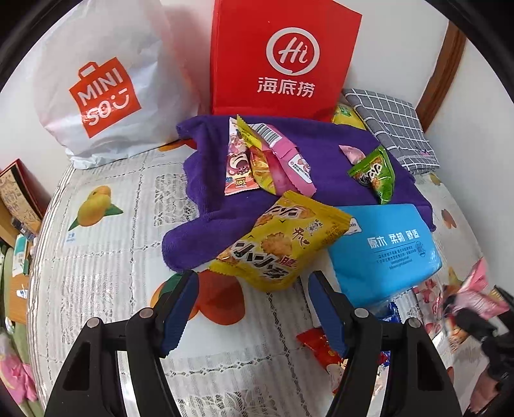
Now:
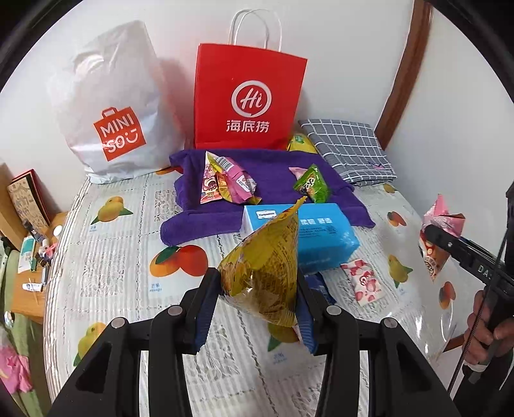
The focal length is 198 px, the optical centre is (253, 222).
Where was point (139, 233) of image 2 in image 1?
[132, 246]
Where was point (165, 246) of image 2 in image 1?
[173, 272]
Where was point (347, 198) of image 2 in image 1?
[408, 192]
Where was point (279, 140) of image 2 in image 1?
[324, 109]
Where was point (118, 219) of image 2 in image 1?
[103, 222]
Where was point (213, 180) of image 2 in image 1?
[243, 158]
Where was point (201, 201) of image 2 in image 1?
[227, 191]
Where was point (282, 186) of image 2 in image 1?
[334, 171]
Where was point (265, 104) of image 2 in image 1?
[311, 60]
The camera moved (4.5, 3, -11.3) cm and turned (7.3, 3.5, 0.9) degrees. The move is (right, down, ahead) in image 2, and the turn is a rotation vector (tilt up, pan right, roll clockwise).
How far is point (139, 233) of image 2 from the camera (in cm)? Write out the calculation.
In image 1: (132, 246)
Lens distortion: too large to triangulate
Estimated depth ≈ 27.2 cm
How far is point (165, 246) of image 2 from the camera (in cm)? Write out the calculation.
In image 1: (173, 272)
Lens distortion: too large to triangulate
Estimated depth ≈ 26.5 cm
